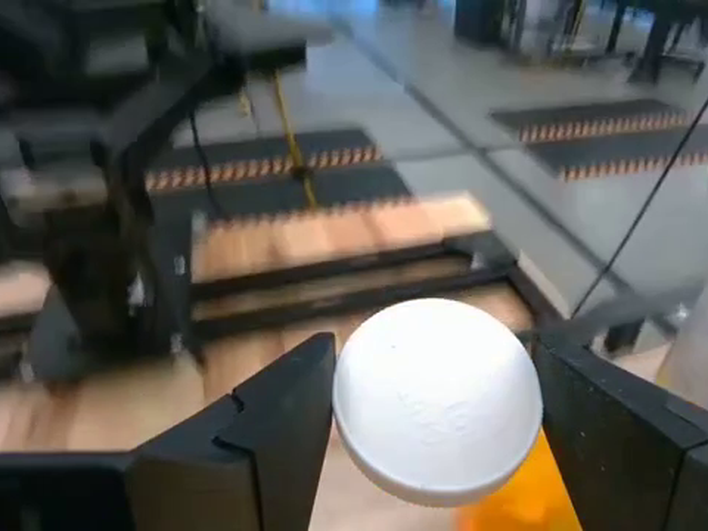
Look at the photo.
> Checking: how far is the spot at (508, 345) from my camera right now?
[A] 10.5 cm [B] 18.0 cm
[A]
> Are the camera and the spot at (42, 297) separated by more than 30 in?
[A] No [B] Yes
[A]
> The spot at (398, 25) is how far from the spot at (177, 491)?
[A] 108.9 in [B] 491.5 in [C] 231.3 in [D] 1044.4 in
[C]
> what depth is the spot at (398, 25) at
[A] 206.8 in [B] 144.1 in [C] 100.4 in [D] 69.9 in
[A]
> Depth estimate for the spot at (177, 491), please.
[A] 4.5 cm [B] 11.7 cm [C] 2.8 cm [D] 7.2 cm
[A]
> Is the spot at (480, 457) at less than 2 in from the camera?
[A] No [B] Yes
[A]
